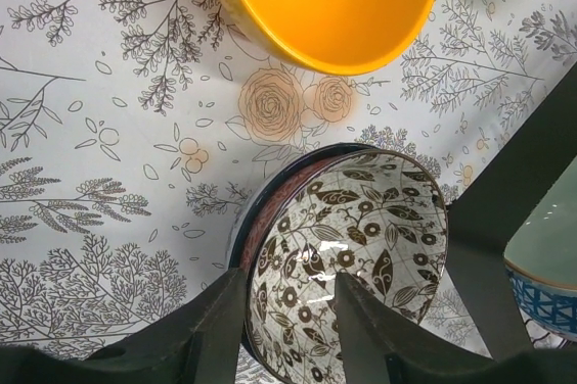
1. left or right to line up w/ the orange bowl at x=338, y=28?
Right, I think.
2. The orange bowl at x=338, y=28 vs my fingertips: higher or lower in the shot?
In the shot, the orange bowl at x=338, y=28 appears higher than the fingertips.
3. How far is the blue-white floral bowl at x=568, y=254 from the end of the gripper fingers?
It's 25.4 centimeters.
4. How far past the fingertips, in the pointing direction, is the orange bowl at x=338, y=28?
Roughly 11.4 centimeters ahead of the tips.
